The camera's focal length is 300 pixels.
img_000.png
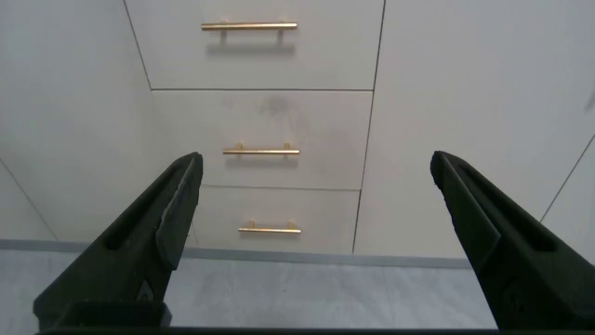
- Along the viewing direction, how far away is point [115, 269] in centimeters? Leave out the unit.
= 7.3
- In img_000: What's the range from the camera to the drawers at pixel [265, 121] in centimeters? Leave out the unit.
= 58.7
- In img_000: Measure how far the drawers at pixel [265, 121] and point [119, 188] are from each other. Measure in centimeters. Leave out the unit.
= 41.6
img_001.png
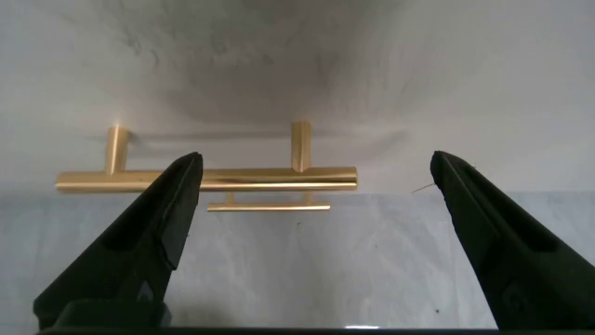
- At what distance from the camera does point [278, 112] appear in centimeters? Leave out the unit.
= 15.2
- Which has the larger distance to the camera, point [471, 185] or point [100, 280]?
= point [471, 185]
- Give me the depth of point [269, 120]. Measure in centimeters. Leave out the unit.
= 16.1
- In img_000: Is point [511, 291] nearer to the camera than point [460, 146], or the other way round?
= point [511, 291]
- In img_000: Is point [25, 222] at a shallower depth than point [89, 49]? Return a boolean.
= false
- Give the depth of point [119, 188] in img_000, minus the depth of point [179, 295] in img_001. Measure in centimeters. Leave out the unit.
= 18.1
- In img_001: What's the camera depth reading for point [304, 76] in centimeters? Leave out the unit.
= 12.2
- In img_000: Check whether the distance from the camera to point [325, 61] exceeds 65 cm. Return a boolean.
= false
